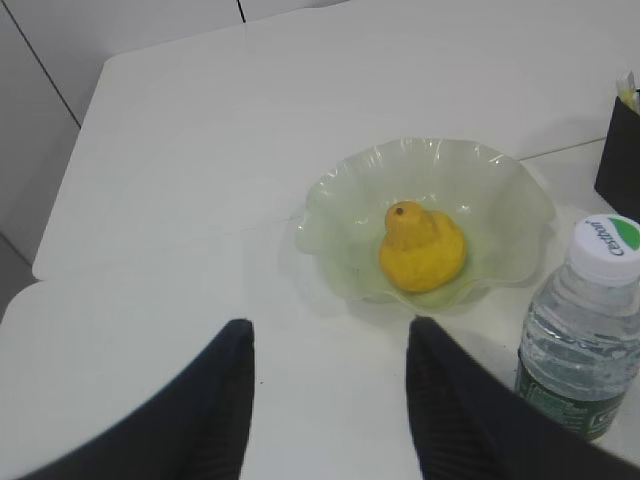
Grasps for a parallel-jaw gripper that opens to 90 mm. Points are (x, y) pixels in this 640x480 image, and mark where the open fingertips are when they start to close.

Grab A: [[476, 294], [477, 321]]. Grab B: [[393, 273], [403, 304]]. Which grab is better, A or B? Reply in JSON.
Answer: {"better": "A", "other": "misses"}

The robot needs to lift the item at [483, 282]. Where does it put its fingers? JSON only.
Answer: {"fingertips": [[453, 293], [478, 328]]}

